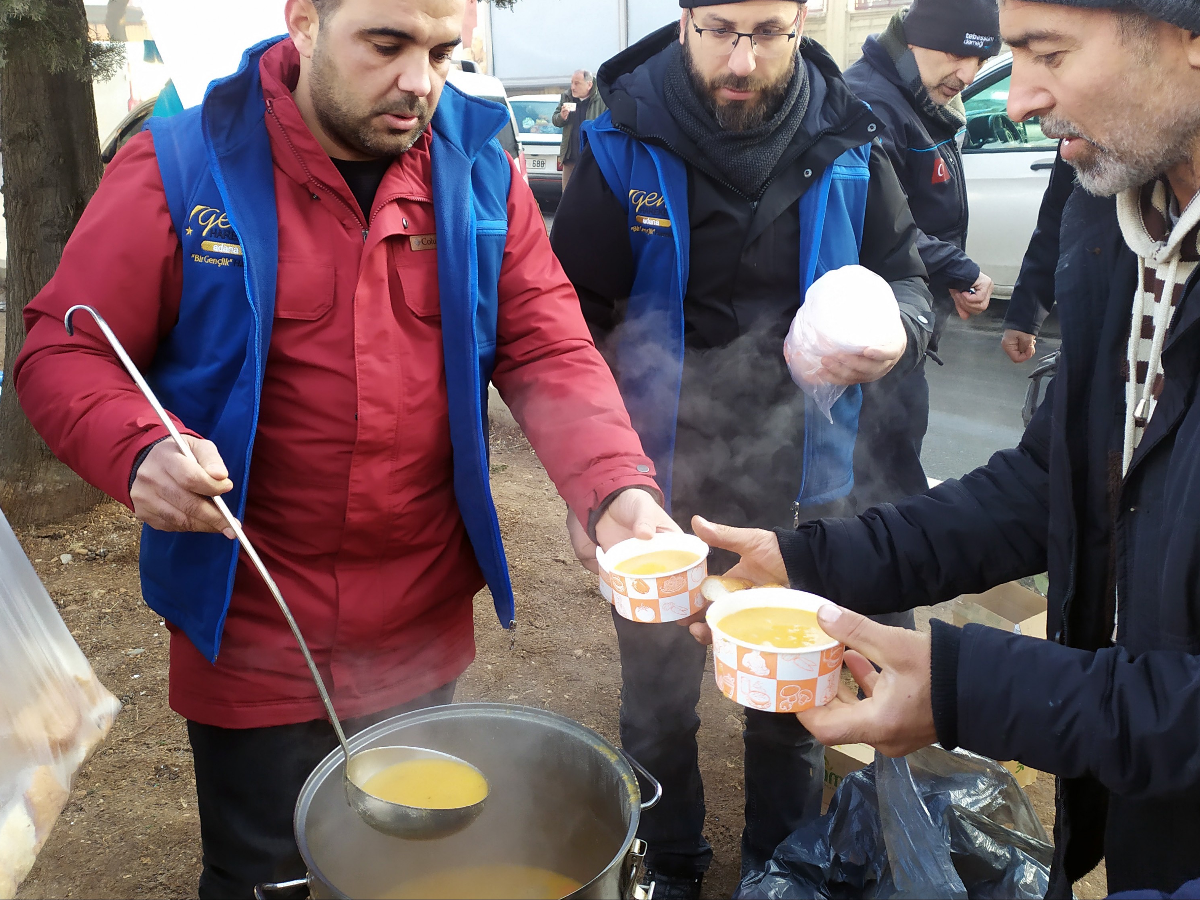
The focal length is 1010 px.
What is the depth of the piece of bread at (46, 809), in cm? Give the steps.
Edges: (46, 765), (37, 843)
Actual span ≈ 13.9 cm
Span in the image = sqrt((46 - 37)^2 + (843 - 765)^2) = 79 px
Depth = focal length * actual span / span in the image = 1010 * 13.9 / 79 = 177.7 cm
